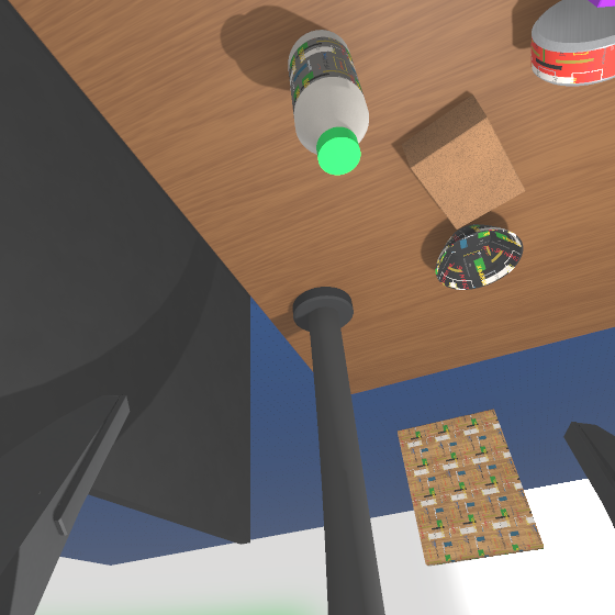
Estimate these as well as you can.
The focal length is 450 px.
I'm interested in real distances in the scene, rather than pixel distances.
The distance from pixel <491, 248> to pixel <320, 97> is 37cm.
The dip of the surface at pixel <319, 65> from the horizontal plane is 90°.
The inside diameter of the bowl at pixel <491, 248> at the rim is 10cm.
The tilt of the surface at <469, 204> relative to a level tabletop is 0°.
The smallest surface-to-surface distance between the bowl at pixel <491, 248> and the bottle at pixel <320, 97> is 22cm.
